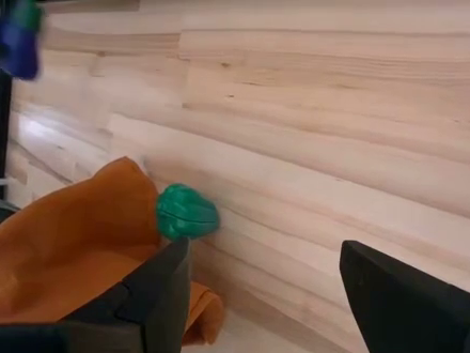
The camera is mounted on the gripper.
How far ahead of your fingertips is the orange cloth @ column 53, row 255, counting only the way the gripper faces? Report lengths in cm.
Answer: Roughly 12.7 centimeters.
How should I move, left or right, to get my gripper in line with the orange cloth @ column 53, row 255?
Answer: Left.
